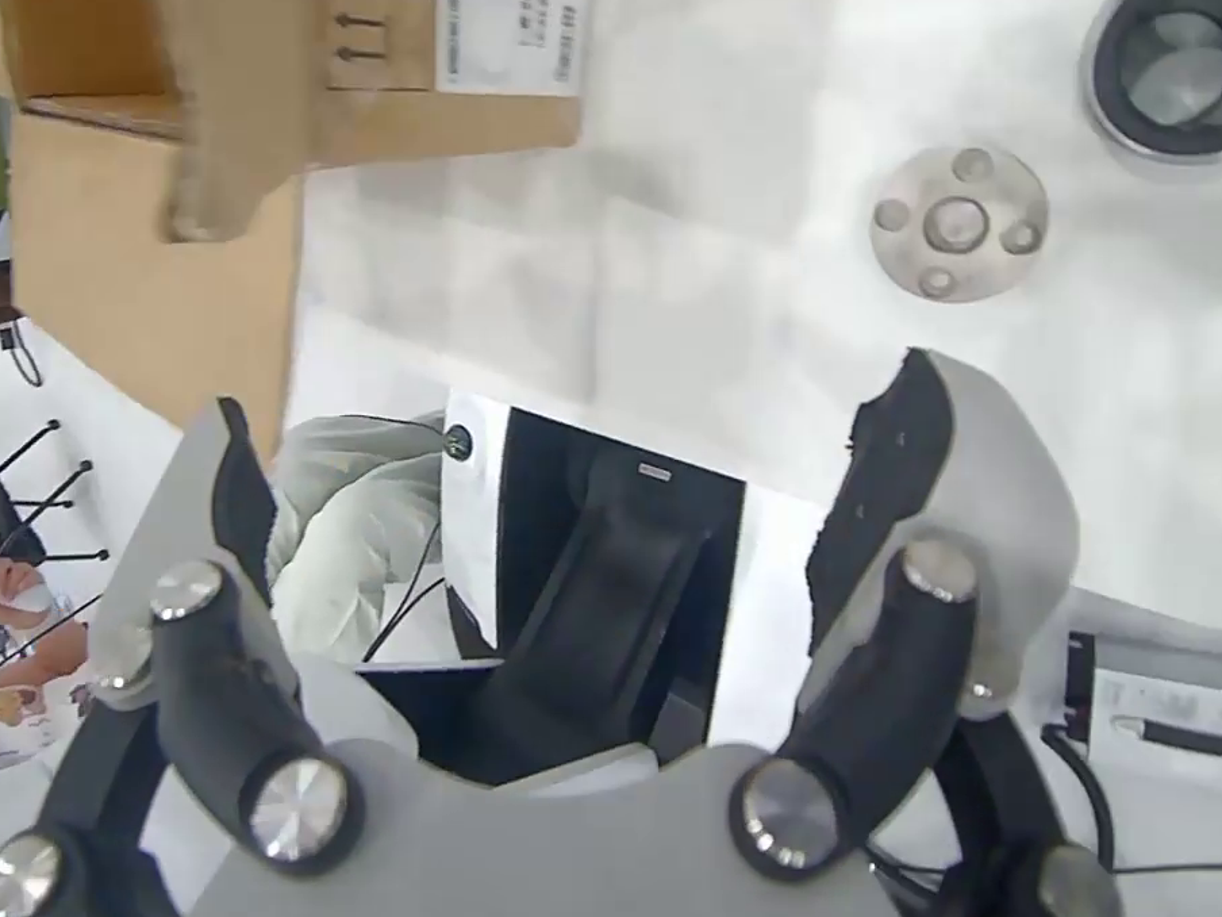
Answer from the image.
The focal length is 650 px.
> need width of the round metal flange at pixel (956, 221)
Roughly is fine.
6 centimetres wide.
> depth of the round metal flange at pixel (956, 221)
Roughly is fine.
It's about 22 centimetres away.
